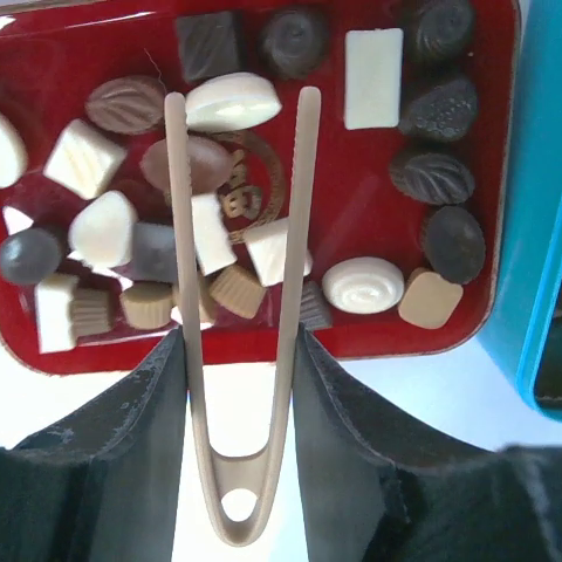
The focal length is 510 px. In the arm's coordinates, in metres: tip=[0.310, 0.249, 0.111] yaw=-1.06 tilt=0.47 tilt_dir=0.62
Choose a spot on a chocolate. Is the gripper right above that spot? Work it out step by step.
Chocolate: at (123, 105)
Spot straight below the gripper: (252, 238)
Gap right in the image ≈ -0.053 m
Gap up in the image ≈ 0.057 m
Image right, in the arm's axes = (cos(yaw), sin(yaw)) = (cos(-1.06), sin(-1.06)) = (0.489, -0.872)
Image up, in the arm's axes = (-sin(yaw), cos(yaw)) = (0.872, 0.489)
Move = gap right × image right + gap up × image up = -0.053 × (0.489, -0.872) + 0.057 × (0.872, 0.489) = (0.024, 0.074) m
New position = tip + move = (0.310, 0.249) + (0.024, 0.074) = (0.334, 0.323) m
Distance to move = √(0.024² + 0.074²) = 0.078 m
Lined up (within 0.02 m)? 0.078 ≥ 0.02, so no
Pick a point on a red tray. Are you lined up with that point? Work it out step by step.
Red tray: at (20, 57)
Spot straight below the gripper: (252, 238)
Gap right in the image ≈ -0.099 m
Gap up in the image ≈ 0.075 m
Image right, in the arm's axes = (cos(yaw), sin(yaw)) = (cos(-1.06), sin(-1.06)) = (0.489, -0.872)
Image up, in the arm's axes = (-sin(yaw), cos(yaw)) = (0.872, 0.489)
Move = gap right × image right + gap up × image up = -0.099 × (0.489, -0.872) + 0.075 × (0.872, 0.489) = (0.017, 0.123) m
New position = tip + move = (0.310, 0.249) + (0.017, 0.123) = (0.327, 0.372) m
Distance to move = √(0.017² + 0.123²) = 0.124 m
Lined up (within 0.02 m)? 0.124 ≥ 0.02, so no
